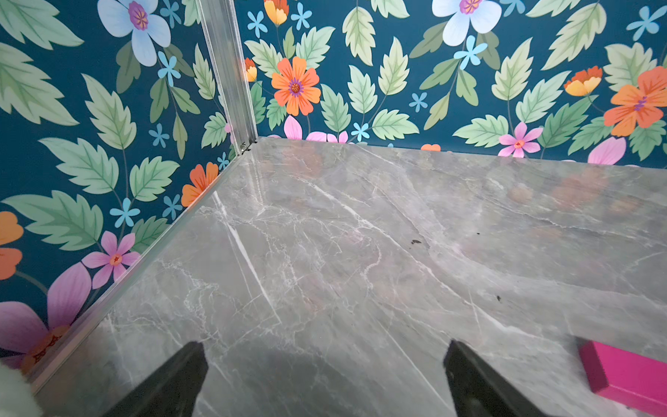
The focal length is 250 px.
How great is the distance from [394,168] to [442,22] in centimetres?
18.6

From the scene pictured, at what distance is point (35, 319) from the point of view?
21.4 cm

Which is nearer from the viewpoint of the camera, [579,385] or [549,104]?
[579,385]

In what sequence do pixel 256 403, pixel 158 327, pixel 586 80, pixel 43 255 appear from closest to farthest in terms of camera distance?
pixel 256 403, pixel 158 327, pixel 43 255, pixel 586 80

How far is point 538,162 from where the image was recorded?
38.5 cm

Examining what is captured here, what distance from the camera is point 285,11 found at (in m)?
0.369

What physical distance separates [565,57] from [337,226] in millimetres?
351

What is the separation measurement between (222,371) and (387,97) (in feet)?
1.270

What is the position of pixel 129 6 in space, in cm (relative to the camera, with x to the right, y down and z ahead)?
(-22.0, -20.4, 27.0)

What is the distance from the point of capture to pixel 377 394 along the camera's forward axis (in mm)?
163

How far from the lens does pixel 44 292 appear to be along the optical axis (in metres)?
0.219

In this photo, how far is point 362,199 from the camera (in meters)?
0.320

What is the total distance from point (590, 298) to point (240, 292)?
0.990 ft

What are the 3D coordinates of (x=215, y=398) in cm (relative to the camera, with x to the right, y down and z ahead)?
(-7.8, 11.7, 16.1)

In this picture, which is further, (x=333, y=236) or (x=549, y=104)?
(x=549, y=104)

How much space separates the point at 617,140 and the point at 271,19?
52.1 centimetres

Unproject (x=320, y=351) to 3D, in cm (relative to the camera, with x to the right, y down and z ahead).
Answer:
(-1.0, 9.9, 18.3)

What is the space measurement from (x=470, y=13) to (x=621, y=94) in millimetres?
216

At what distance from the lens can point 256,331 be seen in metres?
0.193

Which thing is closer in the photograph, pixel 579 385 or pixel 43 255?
pixel 579 385

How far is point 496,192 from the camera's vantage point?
1.081ft

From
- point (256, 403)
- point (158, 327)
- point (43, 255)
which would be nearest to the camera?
point (256, 403)

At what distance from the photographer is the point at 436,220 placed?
0.943 feet
